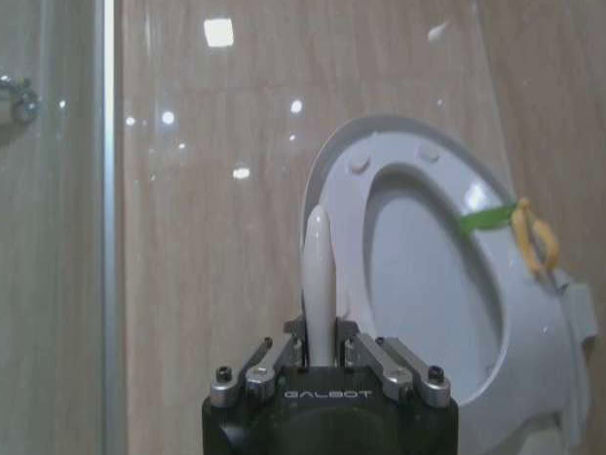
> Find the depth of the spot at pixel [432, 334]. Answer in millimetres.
510mm.
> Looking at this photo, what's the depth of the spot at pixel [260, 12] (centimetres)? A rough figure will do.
94cm.
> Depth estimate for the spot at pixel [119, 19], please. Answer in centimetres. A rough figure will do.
86cm.
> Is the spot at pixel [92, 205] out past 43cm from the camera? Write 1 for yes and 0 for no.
1
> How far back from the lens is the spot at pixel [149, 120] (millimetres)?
826mm.
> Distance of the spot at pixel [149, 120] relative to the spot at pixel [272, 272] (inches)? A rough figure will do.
17in.
